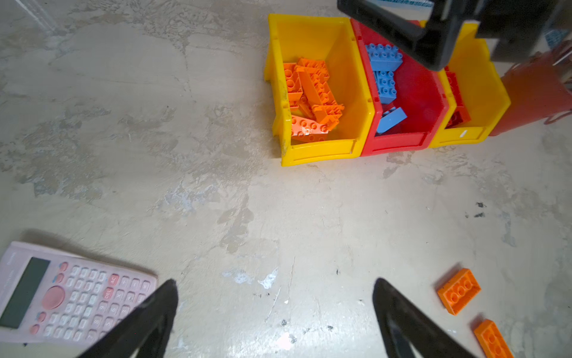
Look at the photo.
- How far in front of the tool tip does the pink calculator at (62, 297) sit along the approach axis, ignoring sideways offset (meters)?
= 0.074
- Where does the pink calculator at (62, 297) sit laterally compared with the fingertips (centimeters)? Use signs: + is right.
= -22.1
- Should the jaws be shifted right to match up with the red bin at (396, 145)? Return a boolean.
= True
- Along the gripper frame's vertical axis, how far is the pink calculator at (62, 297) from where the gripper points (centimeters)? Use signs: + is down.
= 11.7
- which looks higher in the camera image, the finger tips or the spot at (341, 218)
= The spot at (341, 218)
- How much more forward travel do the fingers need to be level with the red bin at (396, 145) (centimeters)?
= 22.7
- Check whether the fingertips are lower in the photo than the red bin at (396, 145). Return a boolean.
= True
